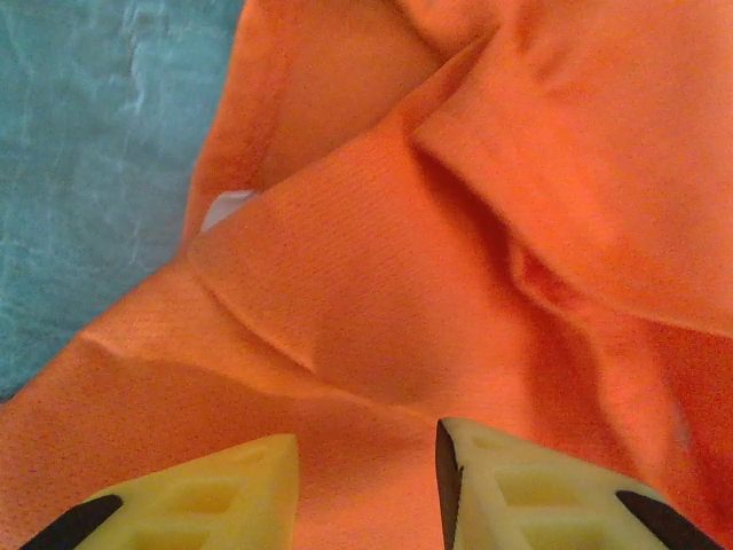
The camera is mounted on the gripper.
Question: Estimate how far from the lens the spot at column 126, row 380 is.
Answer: Looks like 0.10m.

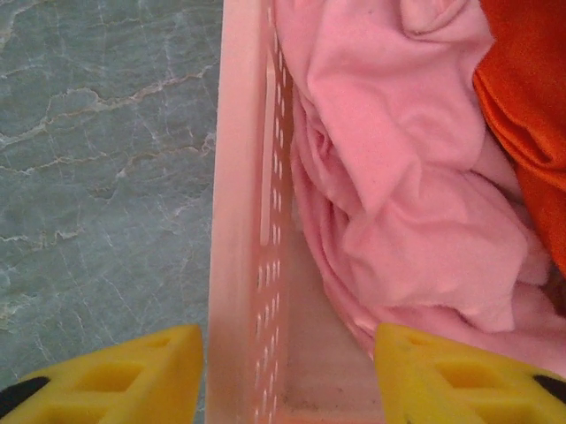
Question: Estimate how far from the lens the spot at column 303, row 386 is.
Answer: Looks like 0.17m.

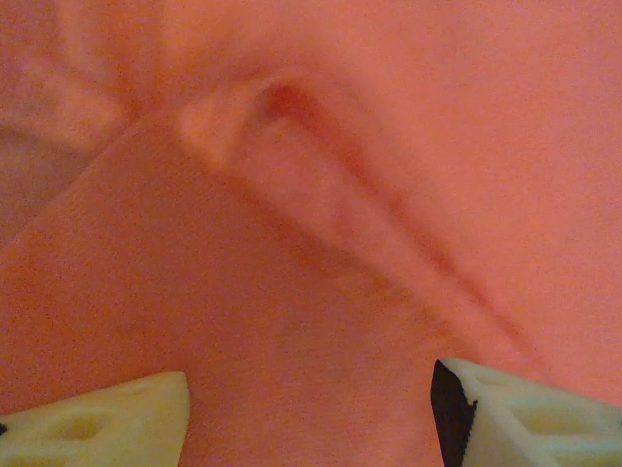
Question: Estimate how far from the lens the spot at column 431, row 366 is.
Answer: Looks like 0.13m.

